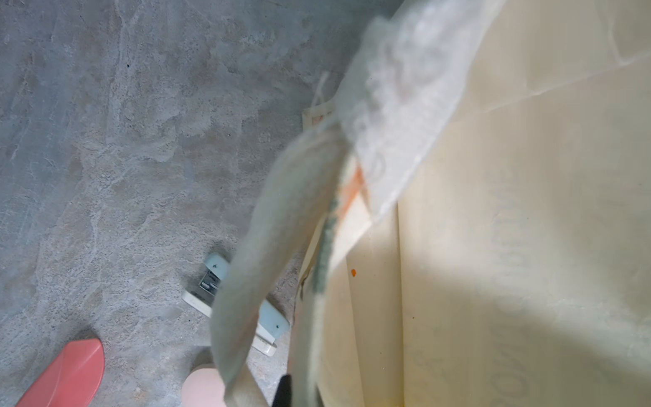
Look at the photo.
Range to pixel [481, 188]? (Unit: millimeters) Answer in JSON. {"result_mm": 223}
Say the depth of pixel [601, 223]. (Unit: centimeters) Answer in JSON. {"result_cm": 18.2}
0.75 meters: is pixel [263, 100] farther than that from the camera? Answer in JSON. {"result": false}
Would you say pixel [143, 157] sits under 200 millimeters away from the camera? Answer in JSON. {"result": false}
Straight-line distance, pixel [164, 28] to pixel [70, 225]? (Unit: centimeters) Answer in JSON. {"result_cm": 22.9}
